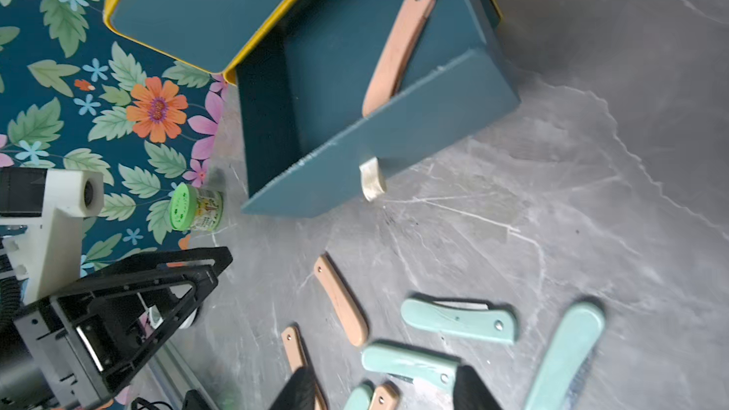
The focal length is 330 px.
[request] Would you need to subtract from the green-lidded jar's x-coordinate to reach the centre's x? Answer in JSON.
[reply] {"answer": "no"}
[request] If the centre marker had to be moved to sit on the green-lidded jar, should the marker go left or right? Answer in JSON.
[reply] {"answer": "left"}
